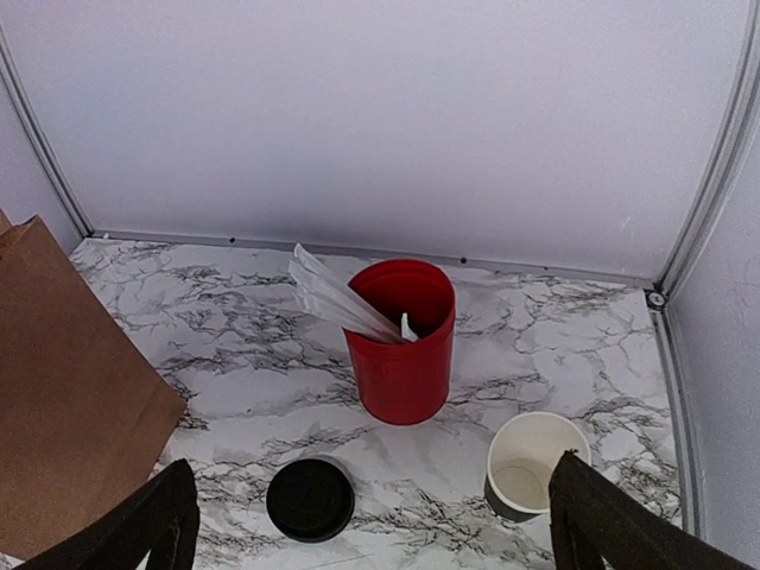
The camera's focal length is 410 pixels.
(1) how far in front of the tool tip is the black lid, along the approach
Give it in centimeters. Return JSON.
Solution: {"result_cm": 17.6}
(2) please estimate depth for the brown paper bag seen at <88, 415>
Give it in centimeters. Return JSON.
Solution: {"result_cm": 31.4}
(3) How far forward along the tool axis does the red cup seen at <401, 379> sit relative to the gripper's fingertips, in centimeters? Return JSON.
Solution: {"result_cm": 22.7}
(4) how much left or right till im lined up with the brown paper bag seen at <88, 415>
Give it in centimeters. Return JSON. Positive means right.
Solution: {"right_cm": -26.9}
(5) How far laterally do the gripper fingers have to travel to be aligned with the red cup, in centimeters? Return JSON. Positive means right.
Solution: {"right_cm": 2.9}
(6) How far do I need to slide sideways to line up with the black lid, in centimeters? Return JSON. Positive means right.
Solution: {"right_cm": -5.9}
